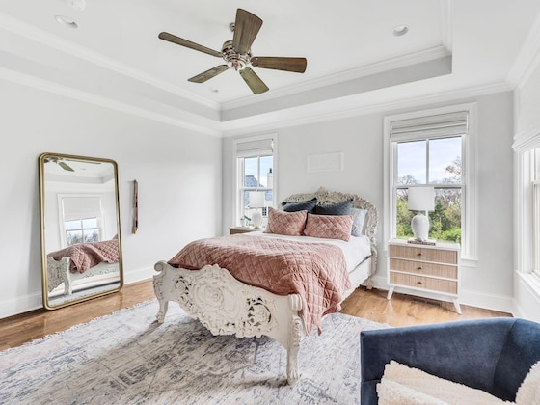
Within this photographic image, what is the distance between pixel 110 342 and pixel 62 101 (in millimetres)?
2728

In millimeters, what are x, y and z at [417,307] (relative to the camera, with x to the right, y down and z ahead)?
(1627, 1154, 2919)

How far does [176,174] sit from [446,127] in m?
3.85

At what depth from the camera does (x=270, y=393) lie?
167 cm

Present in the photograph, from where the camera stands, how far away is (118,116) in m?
3.71

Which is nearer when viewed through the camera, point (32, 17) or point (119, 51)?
point (32, 17)

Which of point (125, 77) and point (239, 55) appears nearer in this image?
point (239, 55)

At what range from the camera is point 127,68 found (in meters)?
3.27

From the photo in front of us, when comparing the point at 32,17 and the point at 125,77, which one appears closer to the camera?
the point at 32,17

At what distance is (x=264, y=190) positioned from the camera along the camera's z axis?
4.82 metres

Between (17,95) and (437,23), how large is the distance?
415cm

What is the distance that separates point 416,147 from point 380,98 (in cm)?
76

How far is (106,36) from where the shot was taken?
2.64m

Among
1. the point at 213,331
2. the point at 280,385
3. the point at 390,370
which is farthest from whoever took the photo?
the point at 213,331

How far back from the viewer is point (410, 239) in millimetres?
3096

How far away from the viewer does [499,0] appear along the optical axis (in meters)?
1.68

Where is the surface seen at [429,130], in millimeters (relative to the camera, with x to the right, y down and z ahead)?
(1944, -873, 3208)

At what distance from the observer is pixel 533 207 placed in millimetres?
2473

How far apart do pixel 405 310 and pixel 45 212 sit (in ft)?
13.3

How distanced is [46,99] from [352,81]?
3506 mm

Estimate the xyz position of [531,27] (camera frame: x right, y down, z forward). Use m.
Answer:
(1.92, -1.28, 1.90)

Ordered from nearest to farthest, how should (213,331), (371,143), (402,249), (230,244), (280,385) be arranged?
(280,385)
(213,331)
(230,244)
(402,249)
(371,143)

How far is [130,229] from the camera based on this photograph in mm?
3872
